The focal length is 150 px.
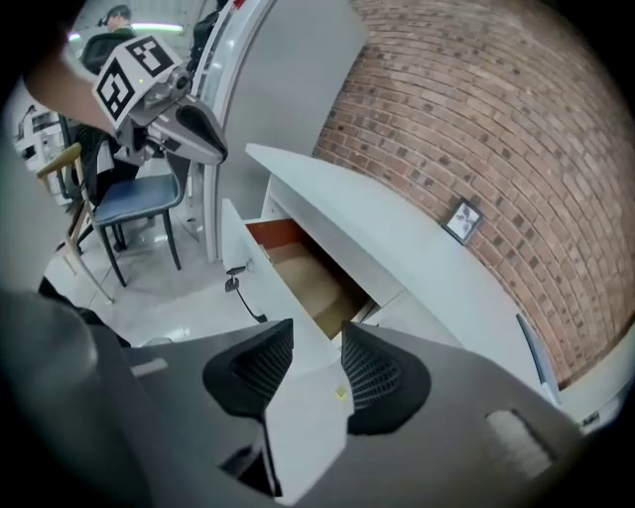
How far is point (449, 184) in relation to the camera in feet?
1.447

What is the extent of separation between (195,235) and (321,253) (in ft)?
3.204

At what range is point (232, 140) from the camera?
1.491 ft

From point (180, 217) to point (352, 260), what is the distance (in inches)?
54.36

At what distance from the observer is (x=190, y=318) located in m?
0.549

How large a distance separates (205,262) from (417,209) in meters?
1.132

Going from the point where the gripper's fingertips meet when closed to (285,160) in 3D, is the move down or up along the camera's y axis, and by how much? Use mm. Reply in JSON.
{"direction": "up", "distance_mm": 202}

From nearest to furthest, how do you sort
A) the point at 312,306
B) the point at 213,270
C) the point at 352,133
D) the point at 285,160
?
the point at 285,160 < the point at 312,306 < the point at 352,133 < the point at 213,270

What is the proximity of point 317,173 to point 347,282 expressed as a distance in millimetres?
307

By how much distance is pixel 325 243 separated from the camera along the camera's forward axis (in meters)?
0.232

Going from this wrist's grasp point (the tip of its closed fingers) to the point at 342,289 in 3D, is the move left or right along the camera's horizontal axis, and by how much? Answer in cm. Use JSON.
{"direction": "right", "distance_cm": 7.8}

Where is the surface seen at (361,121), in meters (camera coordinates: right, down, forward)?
(0.220, -0.625, 0.595)

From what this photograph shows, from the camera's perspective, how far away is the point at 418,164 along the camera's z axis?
0.502m

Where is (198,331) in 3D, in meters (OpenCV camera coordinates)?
(-0.542, 0.385, 0.532)

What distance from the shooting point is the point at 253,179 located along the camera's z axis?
641 mm

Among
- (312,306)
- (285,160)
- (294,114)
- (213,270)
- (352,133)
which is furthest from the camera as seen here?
(213,270)

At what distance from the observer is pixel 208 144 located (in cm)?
14.1

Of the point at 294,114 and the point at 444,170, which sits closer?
the point at 444,170

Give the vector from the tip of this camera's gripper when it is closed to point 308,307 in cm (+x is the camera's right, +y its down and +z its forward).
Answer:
(-1.3, 8.0, 21.9)

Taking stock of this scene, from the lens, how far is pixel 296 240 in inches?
18.55

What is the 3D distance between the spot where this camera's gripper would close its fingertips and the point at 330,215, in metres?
0.090

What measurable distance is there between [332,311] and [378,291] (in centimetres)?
18.5

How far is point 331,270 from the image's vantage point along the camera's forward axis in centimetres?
44.2

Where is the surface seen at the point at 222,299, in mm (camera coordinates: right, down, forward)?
(-498, 269, 697)

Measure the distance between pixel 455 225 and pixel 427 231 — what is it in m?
0.319

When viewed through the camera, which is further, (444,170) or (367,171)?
(367,171)

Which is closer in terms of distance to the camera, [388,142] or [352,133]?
[388,142]
